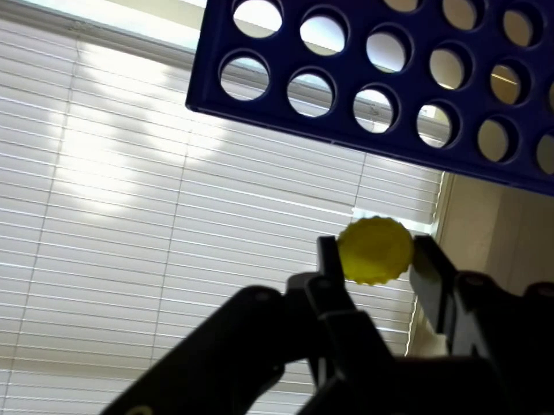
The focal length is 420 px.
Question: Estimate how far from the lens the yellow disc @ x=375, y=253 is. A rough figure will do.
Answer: 157 millimetres

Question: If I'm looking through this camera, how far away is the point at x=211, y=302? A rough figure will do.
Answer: 780 millimetres

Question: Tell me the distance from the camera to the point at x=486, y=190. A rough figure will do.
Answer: 881 millimetres

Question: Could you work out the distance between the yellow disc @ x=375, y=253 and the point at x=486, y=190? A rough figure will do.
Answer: 833 millimetres

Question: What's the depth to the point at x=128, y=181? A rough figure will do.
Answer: 741 millimetres

